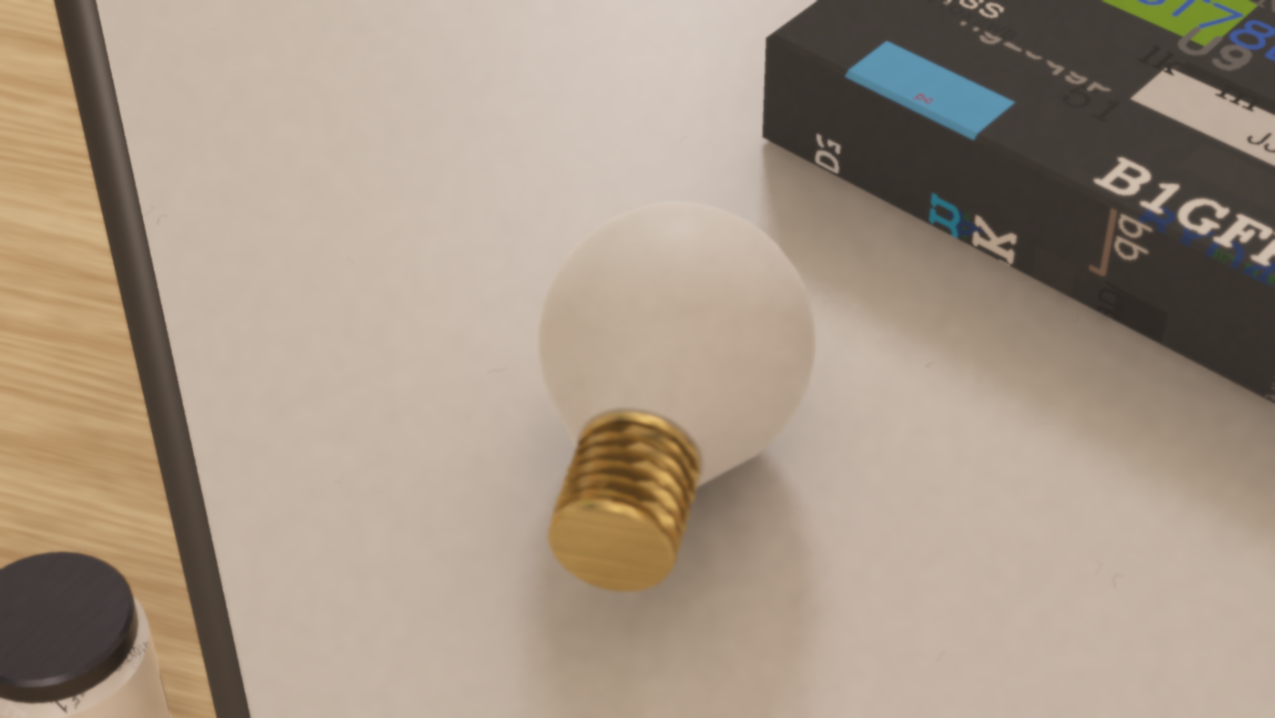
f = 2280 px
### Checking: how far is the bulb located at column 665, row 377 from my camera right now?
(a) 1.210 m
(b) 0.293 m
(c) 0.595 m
(b) 0.293 m

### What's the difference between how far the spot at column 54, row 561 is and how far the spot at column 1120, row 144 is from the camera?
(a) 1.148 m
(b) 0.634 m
(b) 0.634 m

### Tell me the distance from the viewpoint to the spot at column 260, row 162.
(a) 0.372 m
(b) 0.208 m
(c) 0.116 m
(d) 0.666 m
(a) 0.372 m

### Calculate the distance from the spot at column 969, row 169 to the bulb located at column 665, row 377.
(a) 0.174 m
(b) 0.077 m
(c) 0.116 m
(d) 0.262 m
(b) 0.077 m

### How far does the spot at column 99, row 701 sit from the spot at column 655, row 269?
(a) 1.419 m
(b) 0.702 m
(b) 0.702 m

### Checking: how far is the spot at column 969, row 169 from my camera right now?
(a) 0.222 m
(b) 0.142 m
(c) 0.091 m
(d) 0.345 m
(d) 0.345 m

